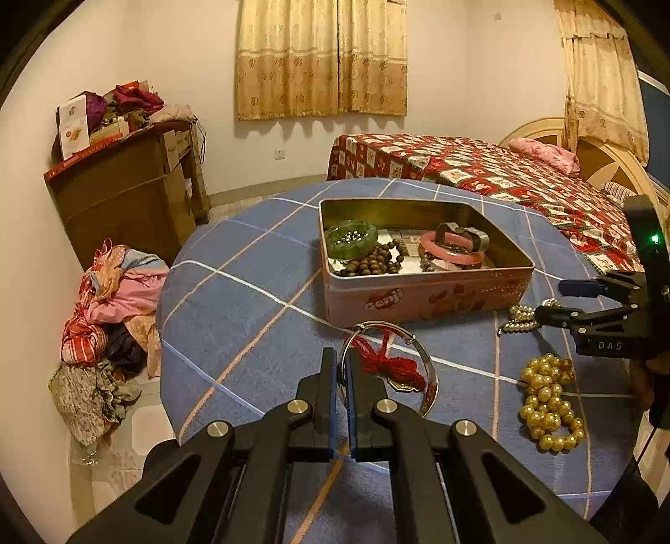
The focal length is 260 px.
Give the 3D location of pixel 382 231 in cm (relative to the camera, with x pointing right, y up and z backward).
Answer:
(5.6, 7.2, -31.5)

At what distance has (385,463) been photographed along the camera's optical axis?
11.3 cm

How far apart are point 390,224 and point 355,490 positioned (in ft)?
0.941

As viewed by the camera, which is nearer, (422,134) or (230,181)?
(230,181)

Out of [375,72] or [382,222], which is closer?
[382,222]

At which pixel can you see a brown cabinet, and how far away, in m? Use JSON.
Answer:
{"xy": [125, 196], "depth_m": 0.713}

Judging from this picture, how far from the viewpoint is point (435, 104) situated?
6.595ft

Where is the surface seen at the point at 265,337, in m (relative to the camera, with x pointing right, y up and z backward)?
(-0.053, -0.036, -0.183)

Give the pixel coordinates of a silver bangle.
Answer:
[421,351]

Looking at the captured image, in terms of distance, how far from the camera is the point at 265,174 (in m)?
2.006

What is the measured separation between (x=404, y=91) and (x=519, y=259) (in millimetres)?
2433

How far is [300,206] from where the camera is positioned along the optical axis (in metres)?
0.364

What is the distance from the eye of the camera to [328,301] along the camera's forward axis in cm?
18.9

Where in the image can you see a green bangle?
[351, 237]

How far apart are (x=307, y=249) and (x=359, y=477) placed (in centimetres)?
22.7

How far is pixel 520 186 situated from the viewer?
1.798ft

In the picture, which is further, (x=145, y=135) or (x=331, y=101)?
(x=331, y=101)

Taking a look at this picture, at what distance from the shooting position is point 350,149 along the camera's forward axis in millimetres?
1132

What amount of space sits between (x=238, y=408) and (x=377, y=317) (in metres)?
0.120

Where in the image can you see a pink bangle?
(450, 251)

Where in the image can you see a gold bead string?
[546,401]

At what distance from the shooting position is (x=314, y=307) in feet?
0.704

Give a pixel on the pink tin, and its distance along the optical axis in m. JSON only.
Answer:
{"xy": [427, 297], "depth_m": 0.189}
